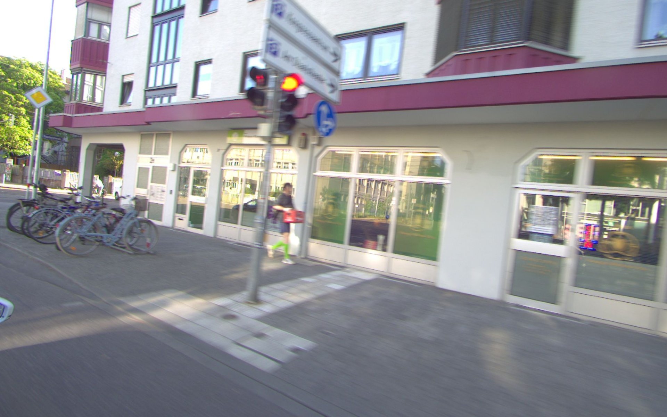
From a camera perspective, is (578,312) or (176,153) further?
(176,153)

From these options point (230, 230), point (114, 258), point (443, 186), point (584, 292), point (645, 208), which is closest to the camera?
point (584, 292)

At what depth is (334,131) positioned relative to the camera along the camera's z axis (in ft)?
19.6

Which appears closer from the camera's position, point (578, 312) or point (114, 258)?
point (578, 312)

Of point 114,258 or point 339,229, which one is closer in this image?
point 114,258

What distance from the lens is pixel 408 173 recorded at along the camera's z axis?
25.8ft

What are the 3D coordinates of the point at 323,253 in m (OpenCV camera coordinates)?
(-0.29, 0.90, 8.92)

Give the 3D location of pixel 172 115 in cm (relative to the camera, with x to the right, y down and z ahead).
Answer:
(-491, -296, 1036)

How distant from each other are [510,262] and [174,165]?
1101cm

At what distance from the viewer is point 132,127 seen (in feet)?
41.2

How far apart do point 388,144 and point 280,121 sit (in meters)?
3.88

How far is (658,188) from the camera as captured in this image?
560 cm

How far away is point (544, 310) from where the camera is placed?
20.6 feet

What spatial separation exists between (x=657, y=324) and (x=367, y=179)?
5948 millimetres

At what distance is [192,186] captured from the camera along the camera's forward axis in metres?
11.8

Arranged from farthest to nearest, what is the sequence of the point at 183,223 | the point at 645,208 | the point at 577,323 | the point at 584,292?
the point at 183,223, the point at 645,208, the point at 584,292, the point at 577,323

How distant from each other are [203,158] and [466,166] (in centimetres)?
998

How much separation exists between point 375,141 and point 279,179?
8197 mm

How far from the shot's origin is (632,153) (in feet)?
19.0

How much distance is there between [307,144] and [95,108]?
38.9 feet

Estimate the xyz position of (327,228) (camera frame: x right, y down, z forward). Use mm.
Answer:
(-205, 265, 8915)

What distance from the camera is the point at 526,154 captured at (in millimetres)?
6570

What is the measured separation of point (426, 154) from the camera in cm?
766
